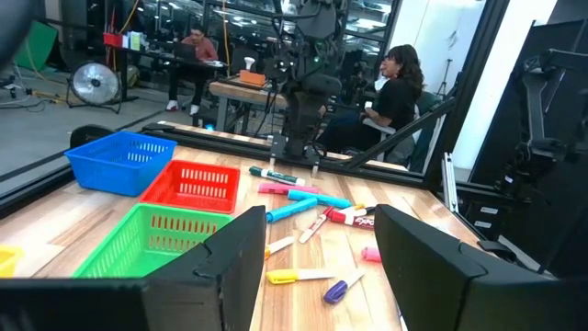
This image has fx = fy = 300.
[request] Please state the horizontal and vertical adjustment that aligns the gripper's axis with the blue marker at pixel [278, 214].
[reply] Left: 3.9 centimeters, then down: 17.6 centimeters
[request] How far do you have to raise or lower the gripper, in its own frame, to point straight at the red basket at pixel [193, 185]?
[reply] Down: 14.2 centimeters
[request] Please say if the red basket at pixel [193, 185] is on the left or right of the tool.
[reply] Left
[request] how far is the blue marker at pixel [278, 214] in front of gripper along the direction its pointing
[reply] 32.5 centimeters
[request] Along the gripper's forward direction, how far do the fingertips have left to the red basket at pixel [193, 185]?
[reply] 36.4 centimeters
